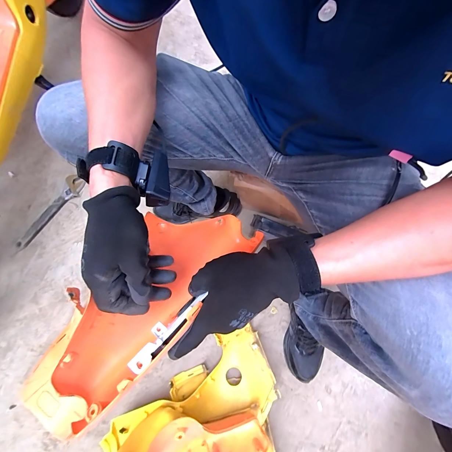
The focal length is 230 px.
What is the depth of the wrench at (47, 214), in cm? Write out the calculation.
Opposite edges: (77, 176), (20, 250)
True span across the view ≈ 31.6 cm
Span in the image = √((77 - 20)² + (250 - 176)²) = 93 px
Distance = focal length × true span / span in the image = 230 × 31.6 / 93 = 78.2 cm
